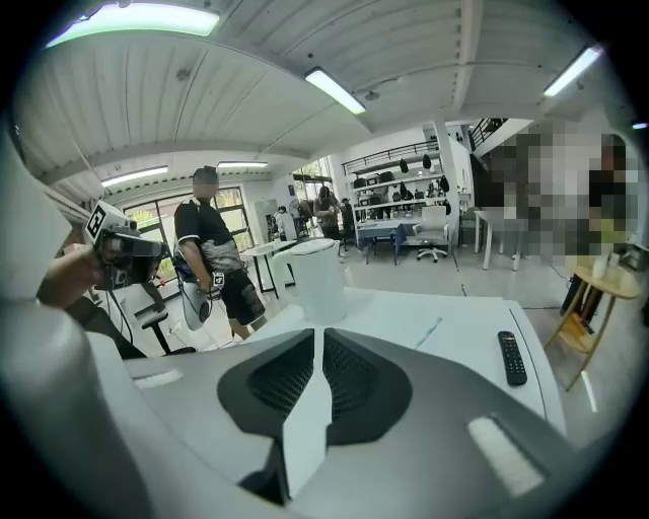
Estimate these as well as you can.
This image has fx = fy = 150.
Input: What's the distance from my viewpoint to the point at column 313, row 190? [centimetres] Number only.
Output: 539
Input: Say which is more distant from the camera: the point at column 380, row 134 or the white kettle at column 319, row 273.
Output: point at column 380, row 134
Input: How much distance lies between the white kettle at column 319, row 273 and the point at column 313, row 134, point to point? [centimetres] Number only.
Output: 378
